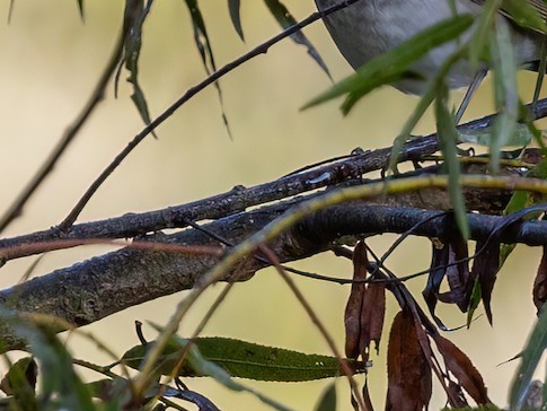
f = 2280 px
<question>For this image, determine the depth of the surface at x=418, y=316. I need it in centimeters. Round it.</question>
<answer>81</answer>
<question>If you stretched a string from the green leaf at x=238, y=359 straight to the surface at x=418, y=316, how long would it be? I need it in centimeters. Round it.</question>
<answer>7</answer>
<question>i need the depth for the surface at x=178, y=270
I need it in centimeters. Round it.</question>
<answer>87</answer>
<question>What is the distance between the camera and the green leaf at x=238, y=359? I need it in centimeters. Round it.</question>
<answer>82</answer>
